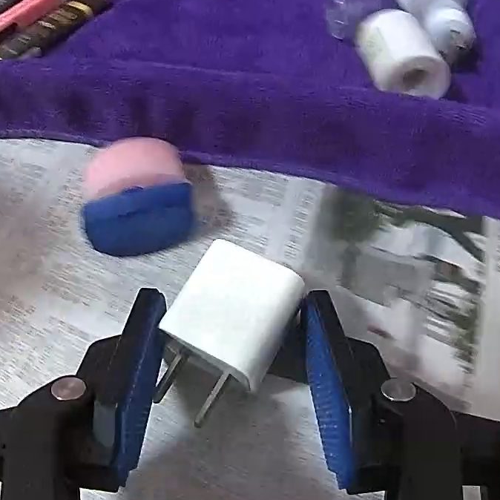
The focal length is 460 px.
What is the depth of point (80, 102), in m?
0.156
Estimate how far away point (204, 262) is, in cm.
11.2
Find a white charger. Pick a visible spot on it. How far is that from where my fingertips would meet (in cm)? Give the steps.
Where the fingertips would meet: pixel (238, 312), depth ≈ 12.9 cm
White charger: pixel (237, 313), depth ≈ 10.3 cm
Forward = object depth − fingertip depth = 10.3 − 12.9 = -2.6 cm
Right of the fingertips ≈ 0.0 cm
Down from the fingertips ≈ -0.7 cm
Straight-line distance = √(forward² + right² + down²) = √((-2.6)² + 0.0² + (-0.7)²) = 2.7 cm
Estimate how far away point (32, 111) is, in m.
0.166
